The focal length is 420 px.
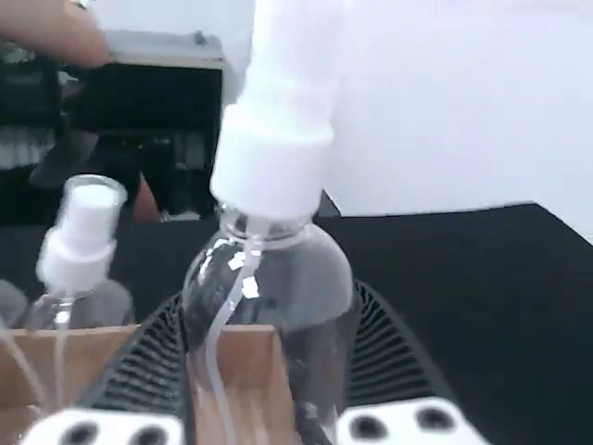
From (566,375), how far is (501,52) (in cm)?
52.4

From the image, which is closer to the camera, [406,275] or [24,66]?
[406,275]

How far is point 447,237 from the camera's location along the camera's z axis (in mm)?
395

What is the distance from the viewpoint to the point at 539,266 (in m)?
0.37

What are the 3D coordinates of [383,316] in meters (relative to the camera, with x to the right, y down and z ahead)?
(0.023, 0.025, 0.105)

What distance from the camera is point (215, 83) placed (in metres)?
1.89

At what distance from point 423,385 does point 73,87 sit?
153.5 centimetres

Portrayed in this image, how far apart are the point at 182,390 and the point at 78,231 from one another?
0.08 m

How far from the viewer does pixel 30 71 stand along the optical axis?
118.7 centimetres

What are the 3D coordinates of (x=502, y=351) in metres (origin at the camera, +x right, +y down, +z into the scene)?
(0.142, 0.090, 0.282)

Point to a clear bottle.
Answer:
(270, 270)

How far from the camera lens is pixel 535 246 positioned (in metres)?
0.40

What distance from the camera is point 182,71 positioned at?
1.81 m

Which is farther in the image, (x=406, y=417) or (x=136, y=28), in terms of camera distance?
(x=136, y=28)

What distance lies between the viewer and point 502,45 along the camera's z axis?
632 mm

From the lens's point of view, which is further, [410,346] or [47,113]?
[47,113]

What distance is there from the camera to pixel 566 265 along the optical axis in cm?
37.4

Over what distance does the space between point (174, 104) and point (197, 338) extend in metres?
1.90
